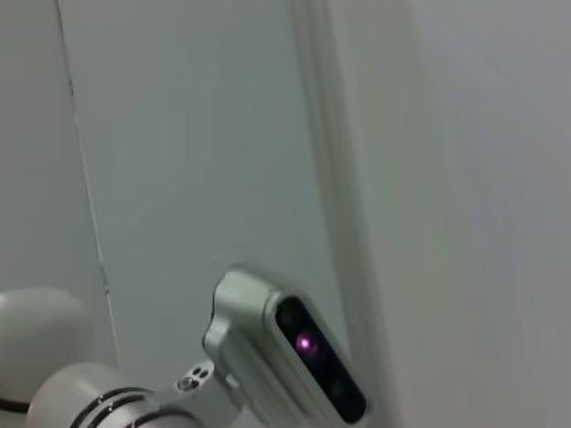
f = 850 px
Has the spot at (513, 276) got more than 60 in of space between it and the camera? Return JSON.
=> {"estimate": false}
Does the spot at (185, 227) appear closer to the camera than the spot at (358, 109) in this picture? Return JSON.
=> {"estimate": false}
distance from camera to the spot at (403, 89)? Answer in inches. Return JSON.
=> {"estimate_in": 36.5}
